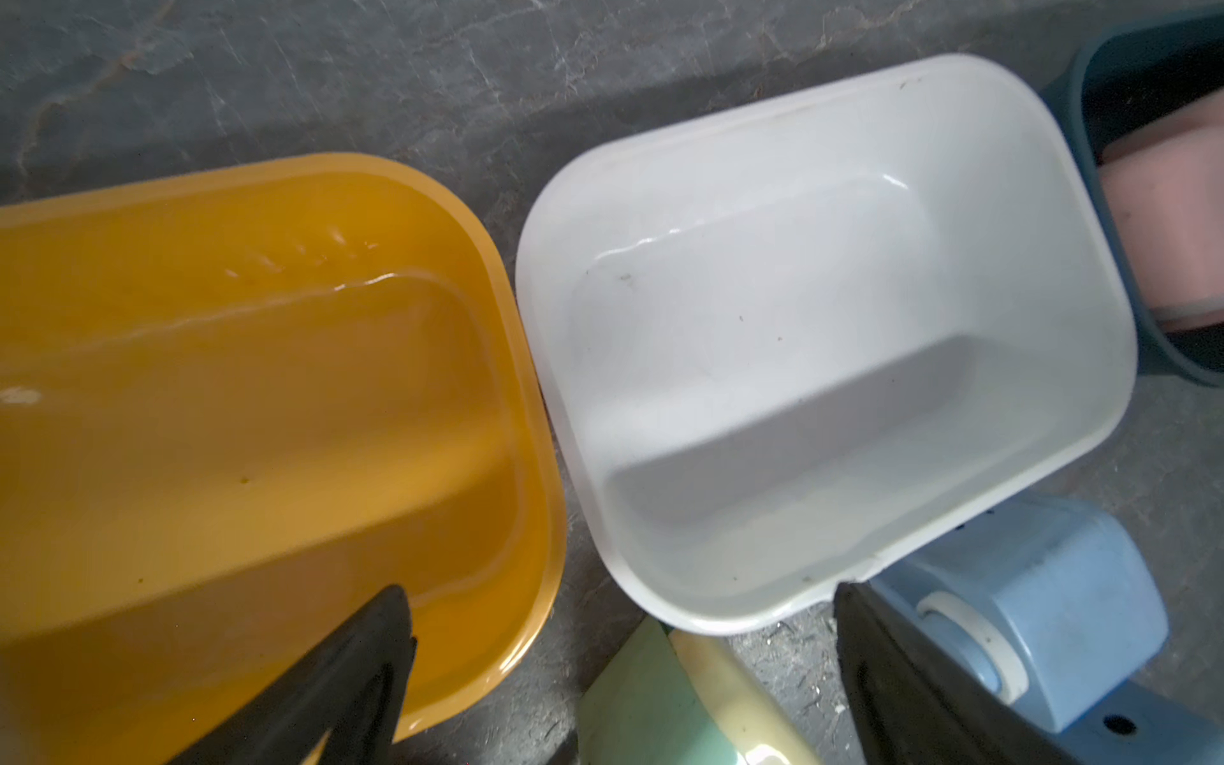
- Which horizontal direction in the frame leads the white oblong plastic tray at (x=826, y=312) to the yellow plastic tray at (x=274, y=426)?
- Left
- Given a 3.7in finger opening, is the white oblong plastic tray at (x=826, y=312) too wide?
- Yes
